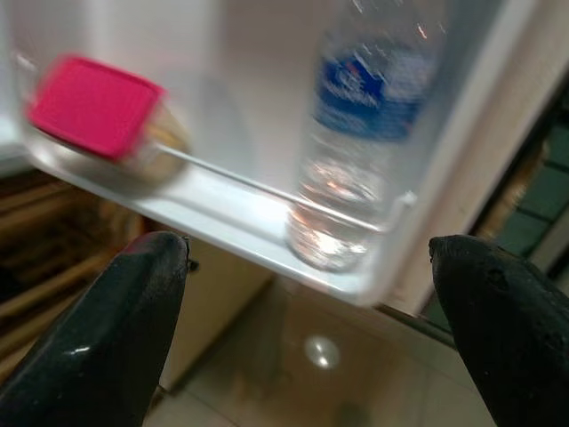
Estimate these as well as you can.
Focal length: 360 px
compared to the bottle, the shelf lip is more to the left in this shot.
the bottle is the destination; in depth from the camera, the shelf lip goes closer
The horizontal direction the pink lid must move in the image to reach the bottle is right.
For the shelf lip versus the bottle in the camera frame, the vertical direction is down.
